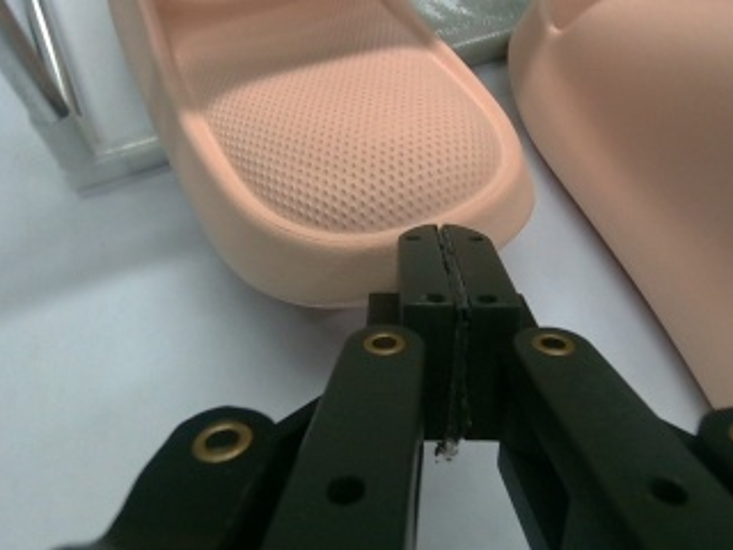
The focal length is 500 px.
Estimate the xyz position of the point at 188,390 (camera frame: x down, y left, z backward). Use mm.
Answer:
(31, 47, -138)

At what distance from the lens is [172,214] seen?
6.67 inches

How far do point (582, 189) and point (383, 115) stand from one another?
0.070 meters

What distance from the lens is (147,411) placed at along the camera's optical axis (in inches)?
5.31

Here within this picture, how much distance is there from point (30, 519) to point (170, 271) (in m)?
0.070

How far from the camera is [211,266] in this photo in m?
0.158

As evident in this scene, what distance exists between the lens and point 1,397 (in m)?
0.137

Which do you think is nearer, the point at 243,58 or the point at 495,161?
the point at 495,161

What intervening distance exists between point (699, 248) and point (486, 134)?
2.59 inches

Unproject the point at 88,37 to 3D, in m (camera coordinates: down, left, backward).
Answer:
(-0.100, 0.117, -0.219)

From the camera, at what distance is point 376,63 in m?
0.173

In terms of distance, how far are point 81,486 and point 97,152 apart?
10.4cm

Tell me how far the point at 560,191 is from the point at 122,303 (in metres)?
0.149

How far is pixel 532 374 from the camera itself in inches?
2.67

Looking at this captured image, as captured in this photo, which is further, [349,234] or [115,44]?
[115,44]

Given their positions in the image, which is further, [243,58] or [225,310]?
[243,58]

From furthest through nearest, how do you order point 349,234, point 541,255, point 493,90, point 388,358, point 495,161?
point 493,90
point 541,255
point 495,161
point 349,234
point 388,358

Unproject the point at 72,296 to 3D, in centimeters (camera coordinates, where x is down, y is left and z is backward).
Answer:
(0.6, 8.6, -15.3)

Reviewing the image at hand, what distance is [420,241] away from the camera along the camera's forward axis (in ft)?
0.348

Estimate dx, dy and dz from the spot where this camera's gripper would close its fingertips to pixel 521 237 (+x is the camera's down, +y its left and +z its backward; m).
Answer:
(-0.015, -0.033, -0.054)

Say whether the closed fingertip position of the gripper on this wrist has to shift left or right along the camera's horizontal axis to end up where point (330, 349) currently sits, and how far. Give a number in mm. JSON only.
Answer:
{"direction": "left", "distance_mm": 29}

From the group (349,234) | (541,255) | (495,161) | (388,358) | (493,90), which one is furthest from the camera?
(493,90)

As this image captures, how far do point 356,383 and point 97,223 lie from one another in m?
0.135

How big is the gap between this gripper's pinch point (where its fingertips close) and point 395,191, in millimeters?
29

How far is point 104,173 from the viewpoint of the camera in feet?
0.567

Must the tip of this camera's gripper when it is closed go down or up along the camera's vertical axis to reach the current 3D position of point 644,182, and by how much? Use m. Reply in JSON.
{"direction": "up", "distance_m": 0.028}

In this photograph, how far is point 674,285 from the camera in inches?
5.18
